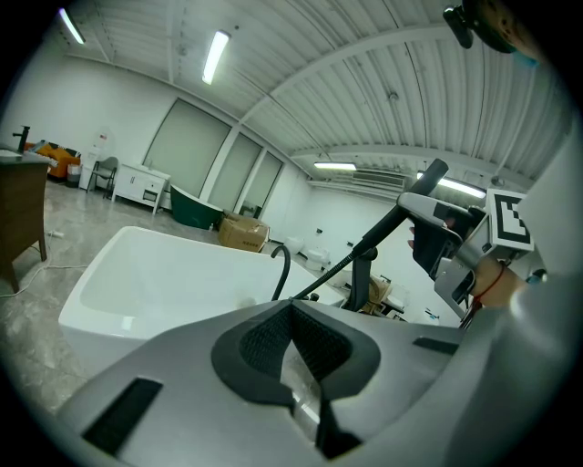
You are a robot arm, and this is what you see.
is point 272,182 further away than 9 m from cam
=> No.
is point 352,214 further away than 2 m from cam
=> Yes.
is point 236,234 further away than 1 m from cam
=> Yes.
is point 354,215 further away than 2 m from cam
=> Yes.
is point 184,316 further away than 0.4 m from cam
=> Yes.
is point 256,281 further away than 2 m from cam
=> No.
If I drew a straight line from point 352,214 to point 256,281, how long would it be? [m]
=> Roughly 3.59 m in a straight line.
